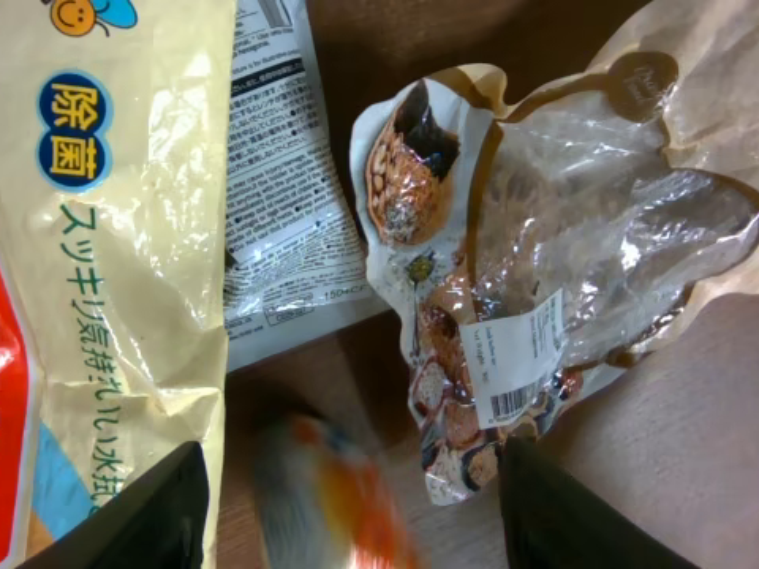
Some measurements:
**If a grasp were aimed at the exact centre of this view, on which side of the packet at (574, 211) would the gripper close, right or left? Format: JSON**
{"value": "left"}

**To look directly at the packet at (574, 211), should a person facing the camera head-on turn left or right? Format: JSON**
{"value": "left"}

